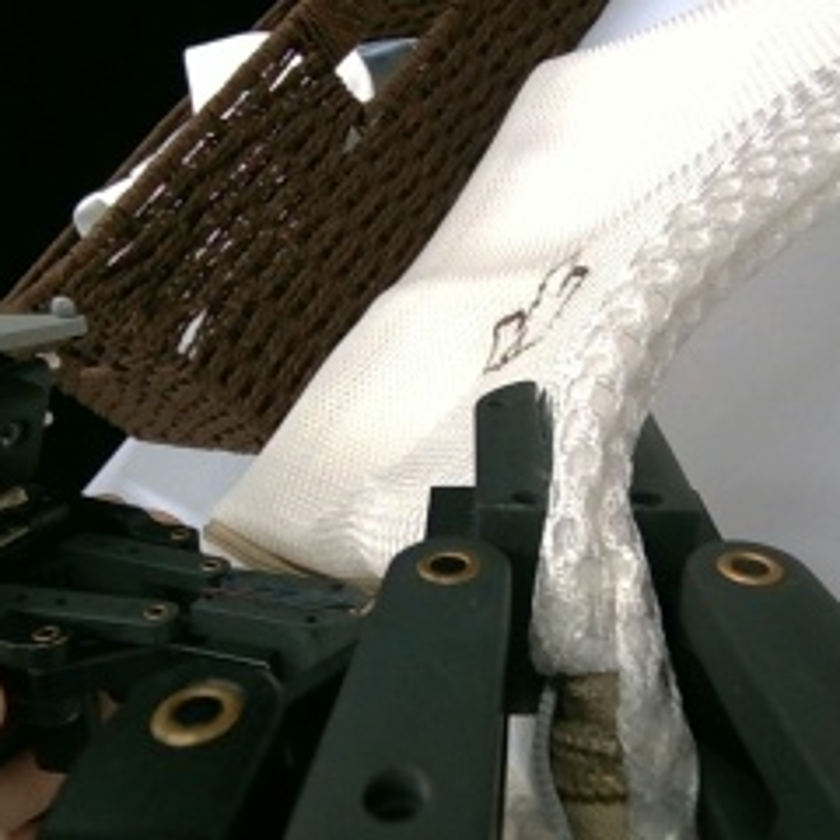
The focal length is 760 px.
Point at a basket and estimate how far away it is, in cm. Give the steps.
Location: (274, 225)
Opposite edges: (222, 91), (408, 261)
Span in pixels = √((408 - 222)² + (261 - 91)²) = 252 px
Real span ≈ 10.8 cm
Depth = focal length × real span / span in pixels = 760 × 10.8 / 252 = 32.6 cm
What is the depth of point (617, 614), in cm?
7.4
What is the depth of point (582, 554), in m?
0.076
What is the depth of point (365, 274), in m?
0.355
